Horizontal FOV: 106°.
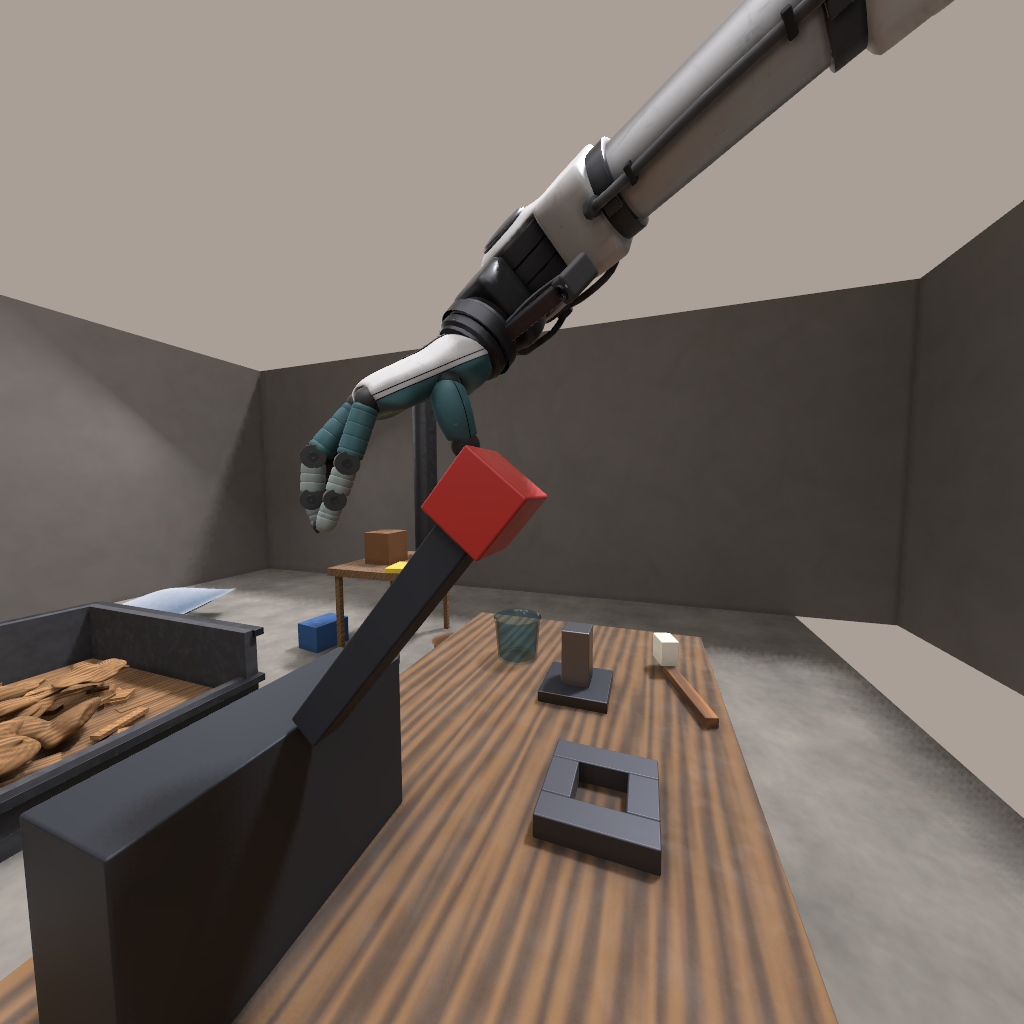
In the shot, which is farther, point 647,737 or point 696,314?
point 696,314

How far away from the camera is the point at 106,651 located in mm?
2266

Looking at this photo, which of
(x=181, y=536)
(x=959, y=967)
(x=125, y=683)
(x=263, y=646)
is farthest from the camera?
(x=181, y=536)

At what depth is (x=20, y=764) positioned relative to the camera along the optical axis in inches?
52.35

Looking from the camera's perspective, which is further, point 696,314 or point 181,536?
point 181,536

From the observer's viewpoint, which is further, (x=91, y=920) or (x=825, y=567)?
(x=825, y=567)

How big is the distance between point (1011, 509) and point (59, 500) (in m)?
6.98

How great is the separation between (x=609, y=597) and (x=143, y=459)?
502.9 cm

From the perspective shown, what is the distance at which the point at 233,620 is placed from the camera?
328.3 cm

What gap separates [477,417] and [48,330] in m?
3.81

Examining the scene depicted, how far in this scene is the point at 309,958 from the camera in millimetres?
309

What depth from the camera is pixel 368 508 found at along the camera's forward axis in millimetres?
4750

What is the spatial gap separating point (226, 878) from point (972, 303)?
4124 millimetres

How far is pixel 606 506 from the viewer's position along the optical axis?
3798mm

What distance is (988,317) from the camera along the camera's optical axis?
2324mm

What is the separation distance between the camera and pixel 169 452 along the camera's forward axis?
422.5 centimetres

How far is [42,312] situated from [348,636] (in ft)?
12.87

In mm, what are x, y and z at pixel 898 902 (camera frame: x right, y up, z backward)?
(1055, -1066, -1048)

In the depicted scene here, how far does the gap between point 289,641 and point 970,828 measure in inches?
138.84

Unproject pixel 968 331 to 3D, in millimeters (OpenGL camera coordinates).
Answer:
(2935, 1161, -2468)

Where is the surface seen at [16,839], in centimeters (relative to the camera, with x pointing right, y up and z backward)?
(-154.6, -102.1, -119.7)

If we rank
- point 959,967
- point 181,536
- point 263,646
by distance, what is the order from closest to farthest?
point 959,967, point 263,646, point 181,536

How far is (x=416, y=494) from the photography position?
2.93 meters
